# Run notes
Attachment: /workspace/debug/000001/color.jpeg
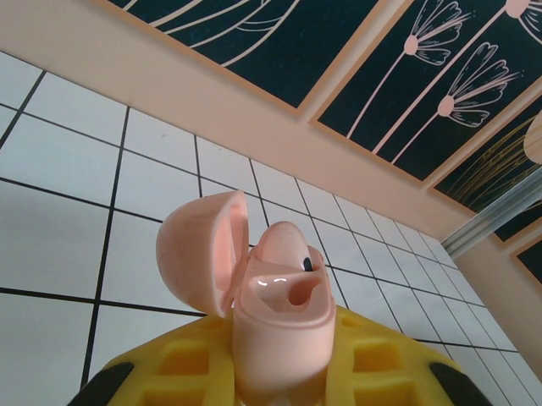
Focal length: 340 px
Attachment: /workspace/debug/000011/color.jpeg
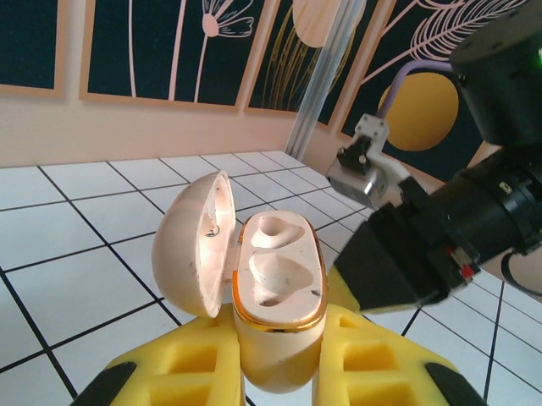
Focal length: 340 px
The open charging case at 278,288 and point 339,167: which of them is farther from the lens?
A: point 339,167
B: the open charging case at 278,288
A
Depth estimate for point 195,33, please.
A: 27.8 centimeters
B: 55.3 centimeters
B
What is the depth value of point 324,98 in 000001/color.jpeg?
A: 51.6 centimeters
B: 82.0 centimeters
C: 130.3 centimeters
A
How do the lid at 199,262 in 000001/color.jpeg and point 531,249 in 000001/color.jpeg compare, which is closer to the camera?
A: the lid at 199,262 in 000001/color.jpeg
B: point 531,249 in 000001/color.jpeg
A
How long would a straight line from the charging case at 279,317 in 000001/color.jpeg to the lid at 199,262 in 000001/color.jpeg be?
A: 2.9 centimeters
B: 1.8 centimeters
B
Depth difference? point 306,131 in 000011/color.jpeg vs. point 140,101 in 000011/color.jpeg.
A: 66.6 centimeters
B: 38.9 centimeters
B
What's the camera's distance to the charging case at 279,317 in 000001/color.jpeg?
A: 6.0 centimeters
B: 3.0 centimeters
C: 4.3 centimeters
A
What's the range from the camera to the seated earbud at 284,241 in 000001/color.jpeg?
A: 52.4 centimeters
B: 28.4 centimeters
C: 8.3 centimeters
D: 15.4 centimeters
C
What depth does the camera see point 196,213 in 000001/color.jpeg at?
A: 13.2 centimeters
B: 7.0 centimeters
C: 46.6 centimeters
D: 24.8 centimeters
B
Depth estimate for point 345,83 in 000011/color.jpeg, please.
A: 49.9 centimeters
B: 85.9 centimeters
B
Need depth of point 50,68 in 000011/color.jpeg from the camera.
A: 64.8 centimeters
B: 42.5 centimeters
B
